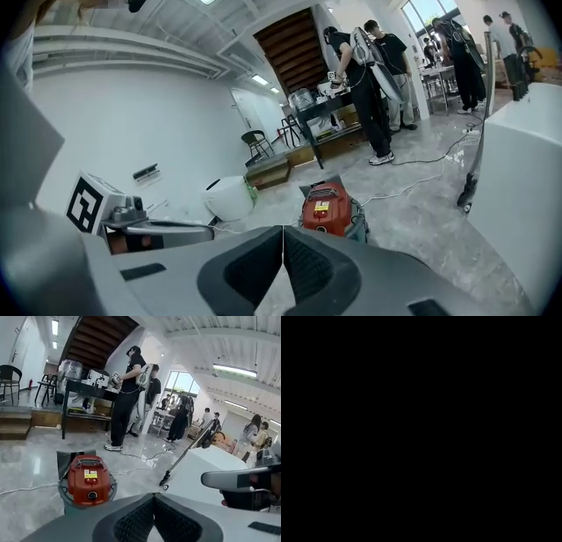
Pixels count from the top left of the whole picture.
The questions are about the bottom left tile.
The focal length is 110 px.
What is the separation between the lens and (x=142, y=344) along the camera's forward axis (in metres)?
2.330

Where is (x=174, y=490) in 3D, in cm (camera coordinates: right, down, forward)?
(34.8, 65.0, 98.2)

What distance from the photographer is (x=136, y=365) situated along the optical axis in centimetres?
136.1

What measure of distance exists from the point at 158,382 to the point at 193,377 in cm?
236.2

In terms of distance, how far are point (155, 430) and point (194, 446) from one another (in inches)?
102.85

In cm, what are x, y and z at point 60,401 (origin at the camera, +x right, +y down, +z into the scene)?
(-196.6, -71.0, 234.2)

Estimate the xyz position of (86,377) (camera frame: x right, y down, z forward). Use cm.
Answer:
(-153.0, -146.9, 280.1)

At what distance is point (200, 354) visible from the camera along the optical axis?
8.531 ft

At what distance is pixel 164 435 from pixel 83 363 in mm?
3622

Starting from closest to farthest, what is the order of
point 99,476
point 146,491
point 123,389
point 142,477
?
point 99,476 < point 146,491 < point 142,477 < point 123,389

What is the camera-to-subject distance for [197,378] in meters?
3.924

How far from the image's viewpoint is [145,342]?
2.533m

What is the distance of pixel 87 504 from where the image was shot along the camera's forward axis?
1.268ft

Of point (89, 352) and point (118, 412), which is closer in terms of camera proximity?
point (118, 412)

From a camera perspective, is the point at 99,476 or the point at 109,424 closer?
the point at 99,476

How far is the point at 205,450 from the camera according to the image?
46.85 inches

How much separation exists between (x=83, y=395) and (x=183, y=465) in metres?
2.653

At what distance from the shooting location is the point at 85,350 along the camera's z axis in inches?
111.02

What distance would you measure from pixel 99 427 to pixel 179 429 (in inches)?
88.45

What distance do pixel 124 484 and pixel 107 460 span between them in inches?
17.20

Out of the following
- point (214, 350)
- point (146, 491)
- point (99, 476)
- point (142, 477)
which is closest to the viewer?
point (99, 476)

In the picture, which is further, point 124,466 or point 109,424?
point 109,424

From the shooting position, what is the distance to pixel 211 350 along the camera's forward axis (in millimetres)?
2208
